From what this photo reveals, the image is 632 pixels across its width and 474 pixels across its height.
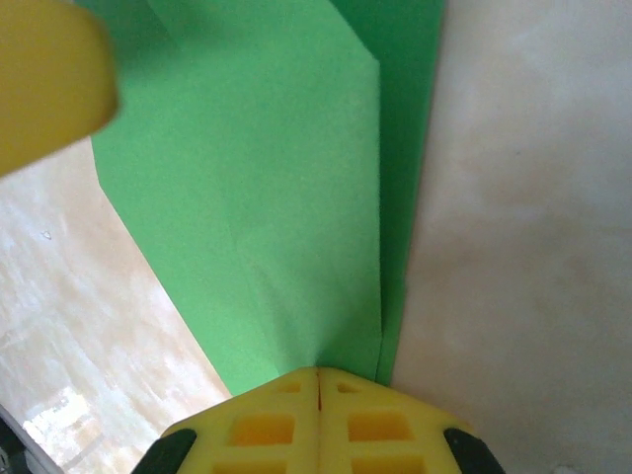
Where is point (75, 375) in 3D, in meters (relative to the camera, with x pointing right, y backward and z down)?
(-0.113, -0.180, 0.063)

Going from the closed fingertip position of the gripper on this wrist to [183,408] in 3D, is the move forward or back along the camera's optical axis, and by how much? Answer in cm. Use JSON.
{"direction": "forward", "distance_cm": 4.1}

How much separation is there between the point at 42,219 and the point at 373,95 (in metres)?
0.145

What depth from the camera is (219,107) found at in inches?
3.24

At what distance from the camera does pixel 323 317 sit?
0.280ft

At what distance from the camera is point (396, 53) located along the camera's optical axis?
60mm

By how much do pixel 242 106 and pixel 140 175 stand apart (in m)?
0.044

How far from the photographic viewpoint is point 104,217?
12.5 cm

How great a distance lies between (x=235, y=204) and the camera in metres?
0.089

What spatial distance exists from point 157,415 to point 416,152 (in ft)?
0.453

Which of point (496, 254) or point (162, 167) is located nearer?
point (496, 254)

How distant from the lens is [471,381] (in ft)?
0.236

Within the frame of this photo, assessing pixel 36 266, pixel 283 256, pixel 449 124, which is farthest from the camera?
pixel 36 266

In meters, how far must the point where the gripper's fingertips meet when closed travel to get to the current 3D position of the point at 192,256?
0.048

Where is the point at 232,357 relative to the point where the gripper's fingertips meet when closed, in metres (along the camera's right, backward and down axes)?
(-0.024, -0.015, -0.003)

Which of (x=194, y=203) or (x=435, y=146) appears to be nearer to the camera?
(x=435, y=146)

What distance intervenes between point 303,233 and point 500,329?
4.0 cm

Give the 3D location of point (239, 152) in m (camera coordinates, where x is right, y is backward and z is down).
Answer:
(-0.016, -0.083, -0.019)

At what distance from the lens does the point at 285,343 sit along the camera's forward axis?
0.311ft

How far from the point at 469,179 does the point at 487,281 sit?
18 millimetres

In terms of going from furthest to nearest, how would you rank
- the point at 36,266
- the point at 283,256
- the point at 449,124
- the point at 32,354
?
1. the point at 32,354
2. the point at 36,266
3. the point at 283,256
4. the point at 449,124

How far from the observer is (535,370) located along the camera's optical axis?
65 mm

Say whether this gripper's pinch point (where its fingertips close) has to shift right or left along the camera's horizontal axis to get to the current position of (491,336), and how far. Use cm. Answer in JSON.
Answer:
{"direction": "right", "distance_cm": 3.0}

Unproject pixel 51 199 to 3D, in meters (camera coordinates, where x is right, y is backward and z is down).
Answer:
(-0.097, -0.141, -0.015)

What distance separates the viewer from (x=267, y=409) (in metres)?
0.071

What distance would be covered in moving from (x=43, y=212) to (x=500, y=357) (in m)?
0.161

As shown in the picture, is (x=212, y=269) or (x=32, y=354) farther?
(x=32, y=354)
